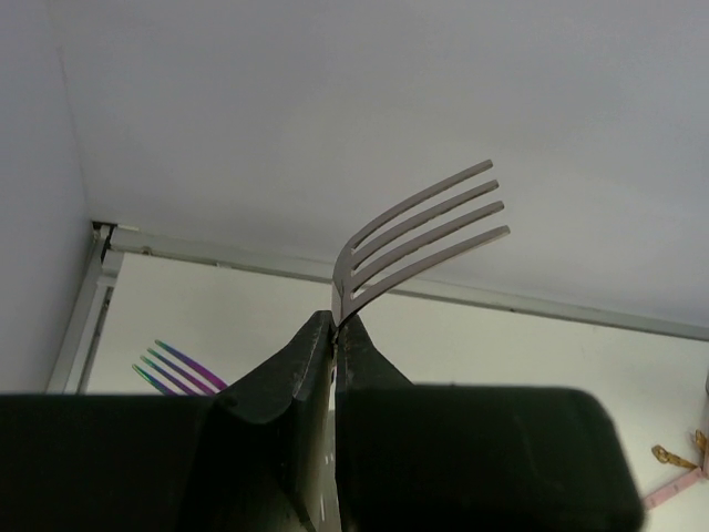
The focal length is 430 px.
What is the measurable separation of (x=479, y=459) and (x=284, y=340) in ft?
1.354

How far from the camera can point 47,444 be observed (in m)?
0.031

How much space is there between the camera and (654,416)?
1.832 feet

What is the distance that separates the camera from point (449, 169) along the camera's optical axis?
15.34 inches

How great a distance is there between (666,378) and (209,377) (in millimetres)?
613

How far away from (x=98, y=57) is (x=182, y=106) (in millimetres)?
60

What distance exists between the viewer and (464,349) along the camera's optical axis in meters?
0.505

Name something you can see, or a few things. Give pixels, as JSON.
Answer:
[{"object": "silver fork", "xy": [429, 236]}]

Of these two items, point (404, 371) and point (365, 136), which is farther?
point (404, 371)

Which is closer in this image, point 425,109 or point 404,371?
point 425,109

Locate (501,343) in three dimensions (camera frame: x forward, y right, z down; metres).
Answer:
(0.529, 0.185, 0.086)

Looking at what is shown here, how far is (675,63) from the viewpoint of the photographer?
0.305 m

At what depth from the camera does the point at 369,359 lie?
3.91 inches

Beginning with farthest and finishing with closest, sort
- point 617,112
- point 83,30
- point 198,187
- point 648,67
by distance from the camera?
point 198,187, point 617,112, point 648,67, point 83,30

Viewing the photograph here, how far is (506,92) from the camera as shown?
323 millimetres

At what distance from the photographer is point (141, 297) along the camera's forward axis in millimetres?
403

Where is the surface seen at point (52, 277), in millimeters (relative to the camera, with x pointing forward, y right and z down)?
(346, -240, 4)

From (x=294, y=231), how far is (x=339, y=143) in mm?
129
